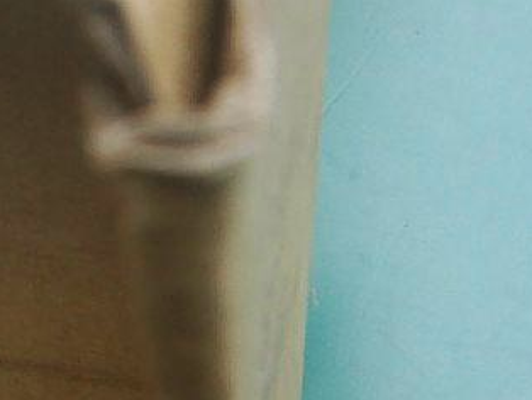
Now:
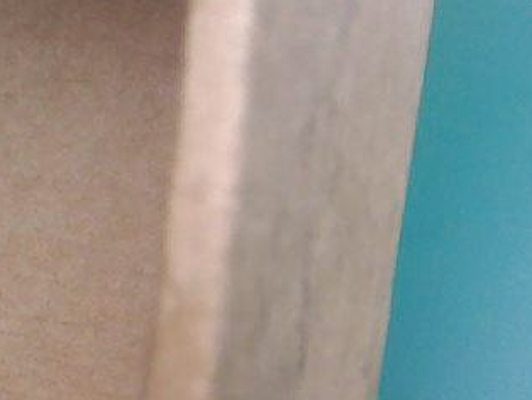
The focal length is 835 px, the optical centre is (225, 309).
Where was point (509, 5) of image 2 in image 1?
out of view
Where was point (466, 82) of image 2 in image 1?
out of view
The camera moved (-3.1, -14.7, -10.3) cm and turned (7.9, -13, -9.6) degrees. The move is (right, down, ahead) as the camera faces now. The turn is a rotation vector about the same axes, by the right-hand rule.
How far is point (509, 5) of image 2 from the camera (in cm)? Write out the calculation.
Same point in image 1: out of view, so can't triangulate
Depth by eye ≈ 45.7 cm
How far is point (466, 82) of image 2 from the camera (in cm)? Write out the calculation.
Same point in image 1: out of view, so can't triangulate
Depth by eye ≈ 44.6 cm
